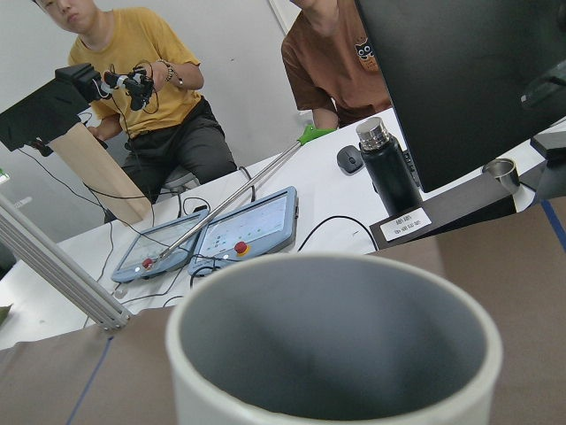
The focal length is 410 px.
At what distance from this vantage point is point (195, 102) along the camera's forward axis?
5.939 feet

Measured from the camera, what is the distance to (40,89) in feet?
4.102

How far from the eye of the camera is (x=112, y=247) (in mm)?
1470

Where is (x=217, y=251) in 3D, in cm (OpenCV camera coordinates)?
(-16.7, 10.1, 103.5)

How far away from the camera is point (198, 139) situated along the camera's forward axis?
167.5 centimetres

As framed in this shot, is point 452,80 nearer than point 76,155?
Yes

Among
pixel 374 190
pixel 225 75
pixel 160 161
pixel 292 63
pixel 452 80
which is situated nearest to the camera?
pixel 452 80

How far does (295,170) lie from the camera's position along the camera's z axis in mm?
1225

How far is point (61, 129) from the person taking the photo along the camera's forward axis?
1.328 m

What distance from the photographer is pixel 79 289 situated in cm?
78.2

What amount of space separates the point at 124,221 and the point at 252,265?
151.8cm

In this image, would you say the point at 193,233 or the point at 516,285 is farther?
the point at 193,233

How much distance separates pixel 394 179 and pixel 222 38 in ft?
6.562

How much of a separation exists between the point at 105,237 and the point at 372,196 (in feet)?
3.610

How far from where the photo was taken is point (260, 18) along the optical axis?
2312mm

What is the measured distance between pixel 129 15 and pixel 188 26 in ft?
2.499

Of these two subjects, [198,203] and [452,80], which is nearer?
[452,80]

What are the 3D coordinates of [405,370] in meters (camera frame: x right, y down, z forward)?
(0.040, 0.053, 0.135)

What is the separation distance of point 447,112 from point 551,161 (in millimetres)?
267

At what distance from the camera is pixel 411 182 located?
75.8cm

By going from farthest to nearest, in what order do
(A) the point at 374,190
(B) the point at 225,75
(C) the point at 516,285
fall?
(B) the point at 225,75 → (A) the point at 374,190 → (C) the point at 516,285

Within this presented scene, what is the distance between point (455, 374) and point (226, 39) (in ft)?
8.361

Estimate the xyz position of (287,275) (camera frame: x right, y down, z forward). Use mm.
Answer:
(1, 23, 143)
